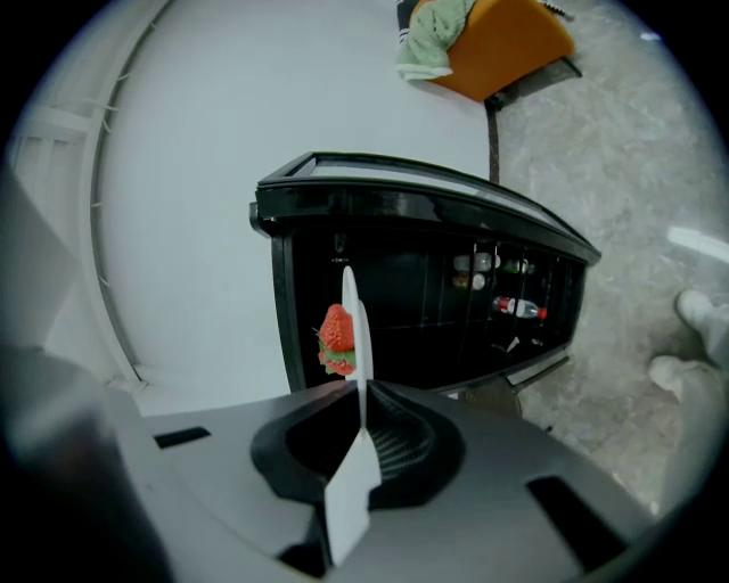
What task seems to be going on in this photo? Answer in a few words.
moving a strawberry at a fridge
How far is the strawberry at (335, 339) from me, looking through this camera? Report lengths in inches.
4.7
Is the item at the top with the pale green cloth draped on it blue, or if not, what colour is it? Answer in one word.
Orange
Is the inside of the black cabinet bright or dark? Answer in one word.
Dark
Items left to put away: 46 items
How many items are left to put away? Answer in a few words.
46 items
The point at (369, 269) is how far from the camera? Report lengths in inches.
22.2
